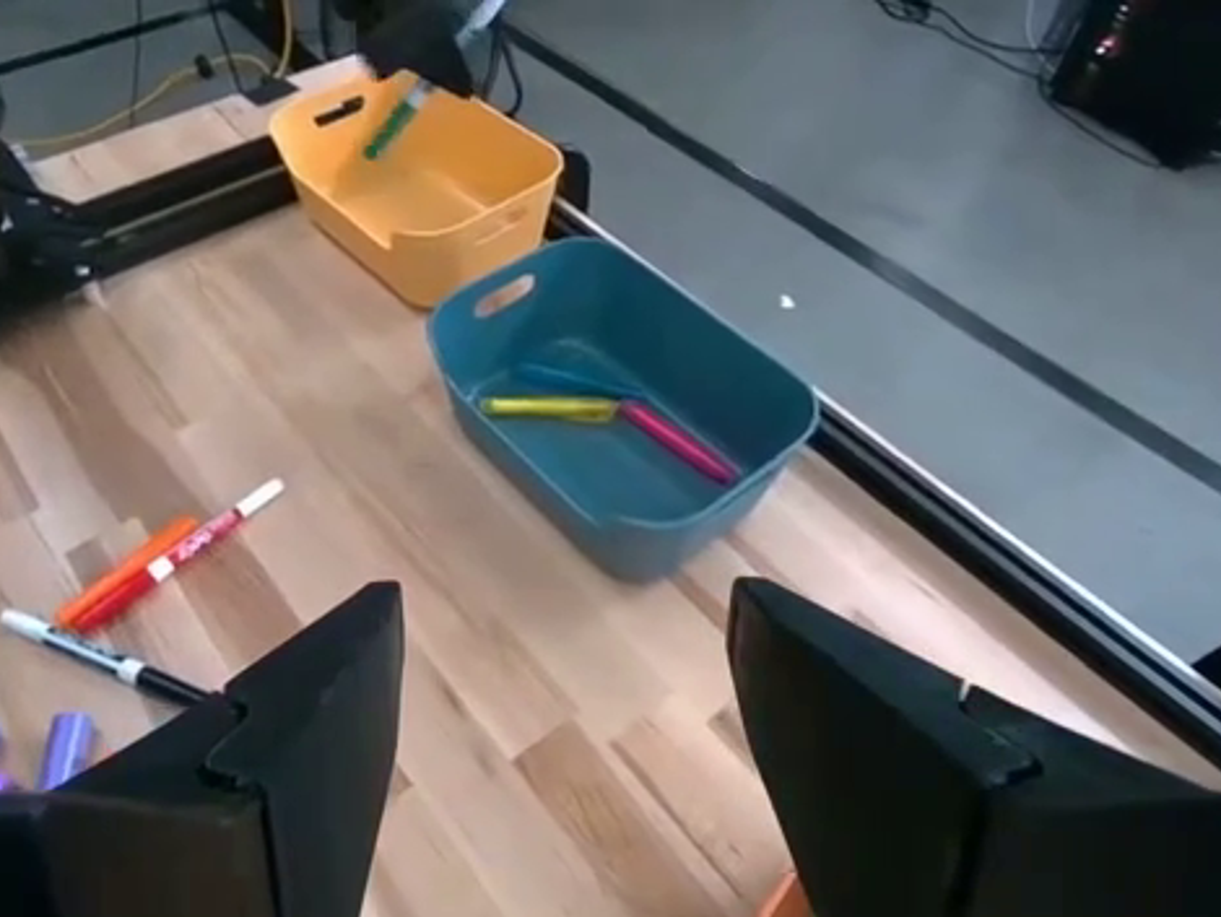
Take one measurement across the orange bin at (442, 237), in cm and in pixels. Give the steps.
Actual span ≈ 15.7 cm
Edges: (346, 251), (476, 98)
Apparent span = √((476 - 346)² + (251 - 98)²) = 201 px
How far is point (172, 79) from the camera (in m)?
2.552
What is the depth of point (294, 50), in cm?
253.6
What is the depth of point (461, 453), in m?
0.531
